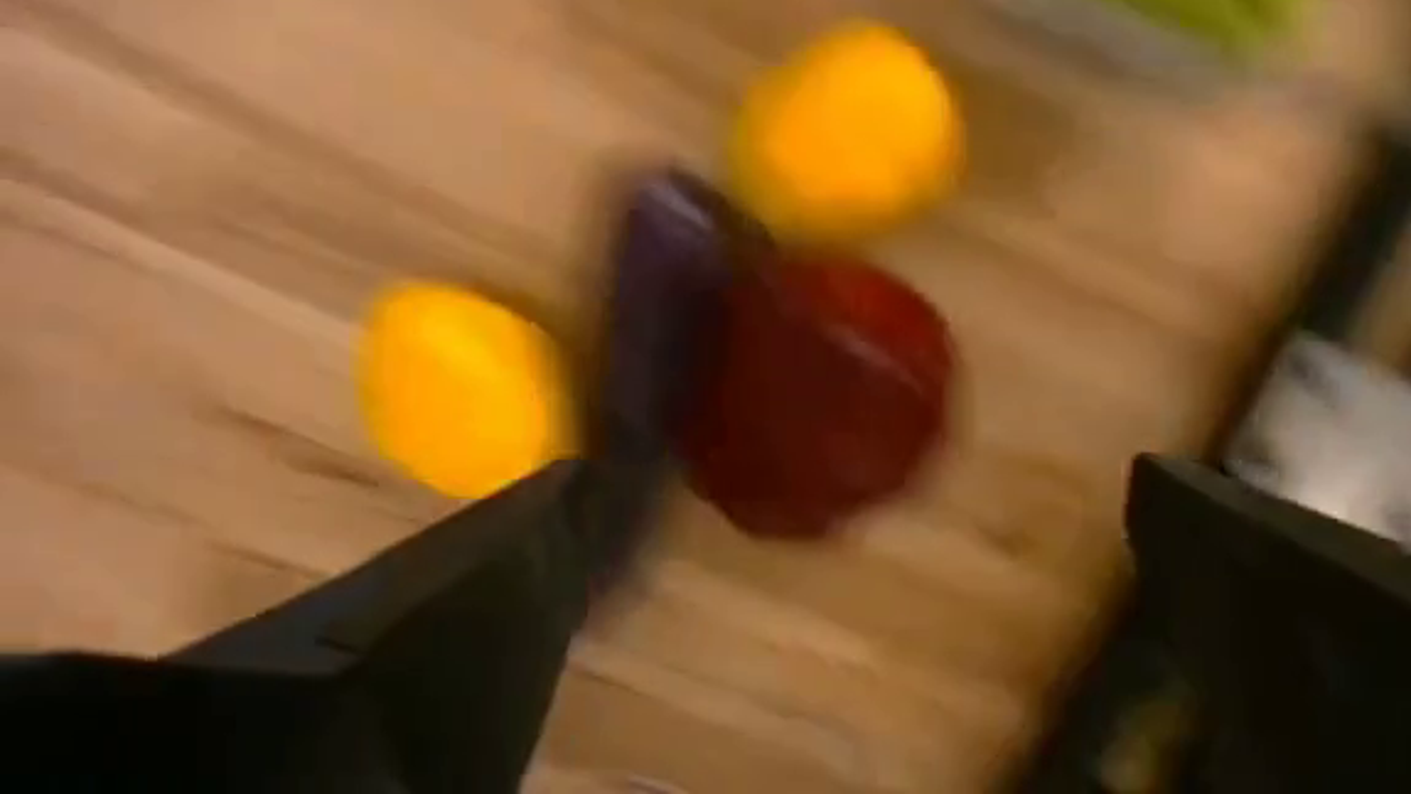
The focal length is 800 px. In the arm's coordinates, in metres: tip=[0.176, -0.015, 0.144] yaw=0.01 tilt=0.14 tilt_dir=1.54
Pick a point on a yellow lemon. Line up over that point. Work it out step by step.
Yellow lemon: pixel (468, 401)
Where the gripper would land: (841, 335)
Offset right in the picture ≈ -0.105 m
Offset up in the picture ≈ -0.022 m
Picture right, in the arm's axes = (cos(yaw), sin(yaw)) = (cos(0.01), sin(0.01)) = (1.000, 0.010)
Picture up, in the arm's axes = (-sin(yaw), cos(yaw)) = (-0.010, 1.000)
Move = offset right × picture right + offset up × picture up = -0.105 × (1.000, 0.010) + (-0.022) × (-0.010, 1.000) = (-0.105, -0.023) m
Goal = tip + move = (0.176, -0.015) + (-0.105, -0.023) = (0.071, -0.038) m
Distance to move = √((-0.105)² + (-0.023)²) = 0.107 m
Lined up to begin with (within 0.02 m)? 0.107 ≥ 0.02, so no
